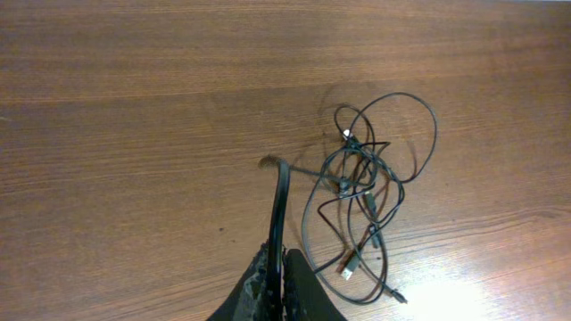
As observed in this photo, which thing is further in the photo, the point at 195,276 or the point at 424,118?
the point at 424,118

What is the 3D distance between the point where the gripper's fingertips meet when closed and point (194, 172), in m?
0.308

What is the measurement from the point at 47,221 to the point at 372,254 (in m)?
0.418

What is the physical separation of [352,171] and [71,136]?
1.225ft

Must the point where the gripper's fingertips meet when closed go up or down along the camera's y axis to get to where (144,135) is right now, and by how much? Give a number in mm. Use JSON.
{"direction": "up", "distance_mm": 66}

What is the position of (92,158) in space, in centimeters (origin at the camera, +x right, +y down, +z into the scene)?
(-23.7, -0.3, 35.2)

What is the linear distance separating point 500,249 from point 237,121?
47.7 centimetres

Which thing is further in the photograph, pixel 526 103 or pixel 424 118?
pixel 526 103

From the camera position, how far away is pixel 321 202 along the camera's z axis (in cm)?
41.5

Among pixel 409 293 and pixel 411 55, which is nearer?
pixel 409 293

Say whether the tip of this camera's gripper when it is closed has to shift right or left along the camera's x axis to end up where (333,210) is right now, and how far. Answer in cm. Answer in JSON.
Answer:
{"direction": "right", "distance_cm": 6.9}

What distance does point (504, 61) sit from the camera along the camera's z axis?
1.787ft

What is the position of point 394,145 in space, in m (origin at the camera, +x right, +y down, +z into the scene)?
(0.172, -0.024, 0.458)

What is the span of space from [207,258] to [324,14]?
405mm

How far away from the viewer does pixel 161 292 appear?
350mm

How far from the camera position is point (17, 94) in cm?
34.3

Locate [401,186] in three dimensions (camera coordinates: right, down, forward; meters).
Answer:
(0.180, 0.040, 0.449)

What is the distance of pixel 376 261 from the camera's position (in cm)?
42.3

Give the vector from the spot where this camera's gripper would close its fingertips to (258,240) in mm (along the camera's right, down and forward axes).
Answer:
(-36, 72, 291)

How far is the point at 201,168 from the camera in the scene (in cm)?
38.1

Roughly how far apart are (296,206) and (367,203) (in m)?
0.109

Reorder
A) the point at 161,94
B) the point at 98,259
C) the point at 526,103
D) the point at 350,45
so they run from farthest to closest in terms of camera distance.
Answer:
1. the point at 526,103
2. the point at 350,45
3. the point at 161,94
4. the point at 98,259

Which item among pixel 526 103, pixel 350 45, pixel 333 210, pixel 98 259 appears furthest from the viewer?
pixel 526 103

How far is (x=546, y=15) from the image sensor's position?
0.592 metres

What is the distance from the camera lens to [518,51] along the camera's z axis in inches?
21.97

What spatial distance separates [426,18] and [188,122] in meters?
0.451

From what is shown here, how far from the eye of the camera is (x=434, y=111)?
0.487 meters
